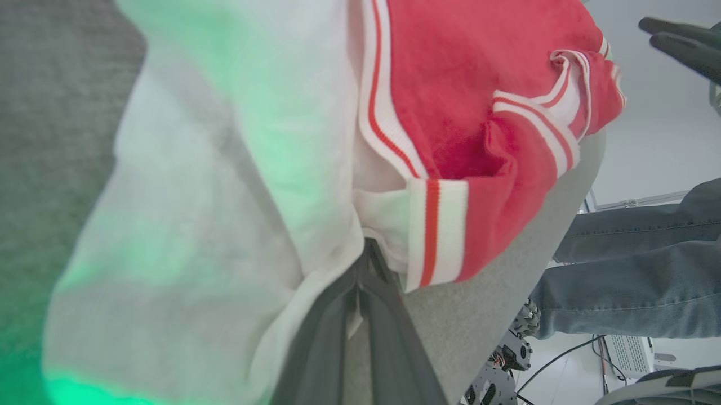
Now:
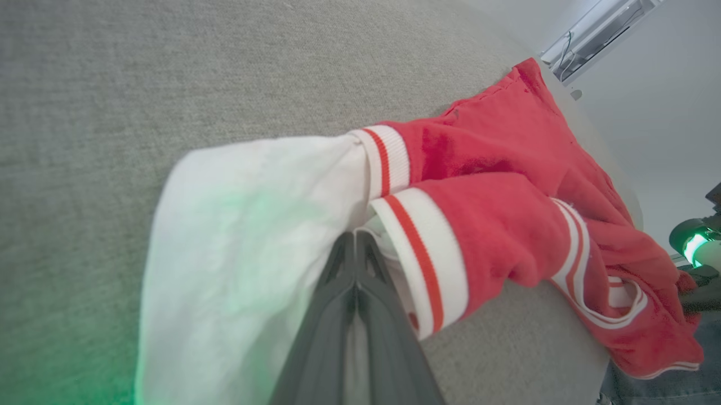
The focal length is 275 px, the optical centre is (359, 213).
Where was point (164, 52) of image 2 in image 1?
out of view
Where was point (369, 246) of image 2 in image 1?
on the gripper
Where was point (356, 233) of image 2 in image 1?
moved
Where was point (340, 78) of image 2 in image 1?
out of view
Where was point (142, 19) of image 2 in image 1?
out of view
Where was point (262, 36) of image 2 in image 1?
out of view
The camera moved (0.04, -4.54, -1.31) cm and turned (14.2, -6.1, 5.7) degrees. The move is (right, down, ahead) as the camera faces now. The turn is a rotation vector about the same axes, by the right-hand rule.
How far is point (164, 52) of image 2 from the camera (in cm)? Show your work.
In image 1: out of view, so can't triangulate
Depth by eye ≈ 9.8 cm
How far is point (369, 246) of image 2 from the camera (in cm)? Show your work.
In image 1: it moves with the camera, so can't triangulate
Depth by eye ≈ 8.8 cm
